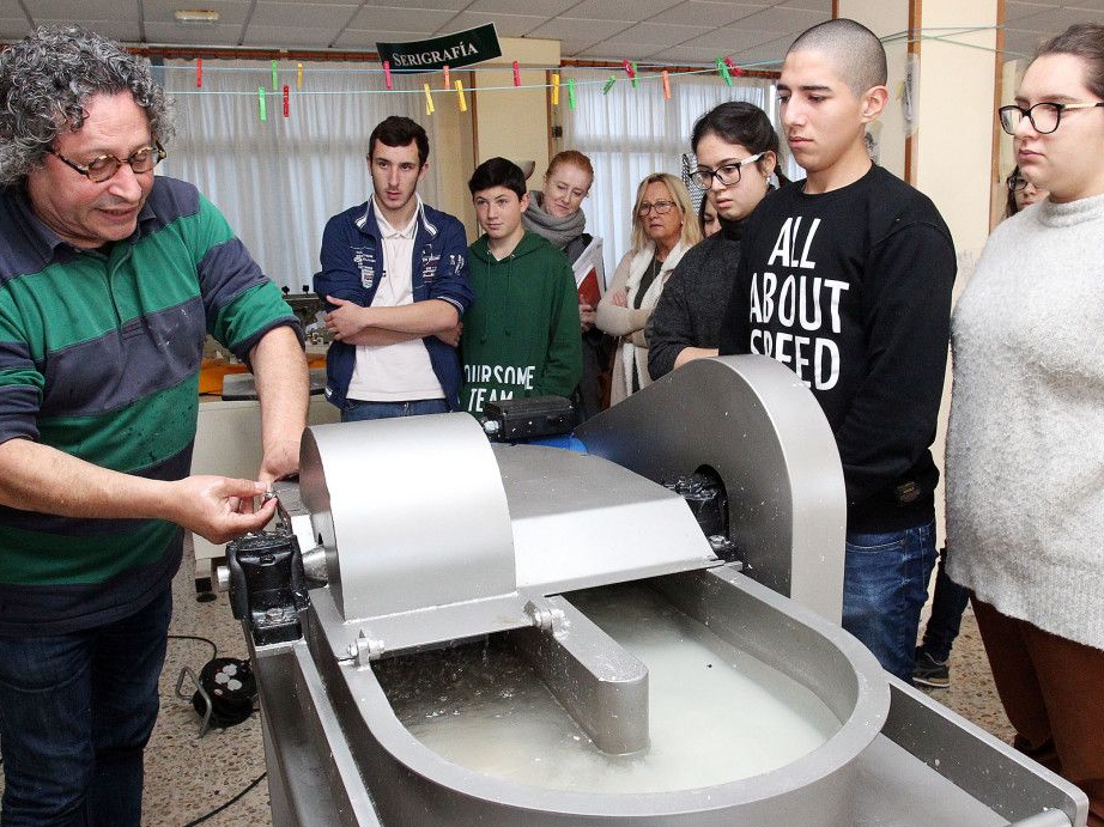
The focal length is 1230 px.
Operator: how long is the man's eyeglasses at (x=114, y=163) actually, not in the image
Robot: About 0.14 m.
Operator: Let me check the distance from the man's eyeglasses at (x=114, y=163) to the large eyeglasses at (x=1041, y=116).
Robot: About 1.14 m.
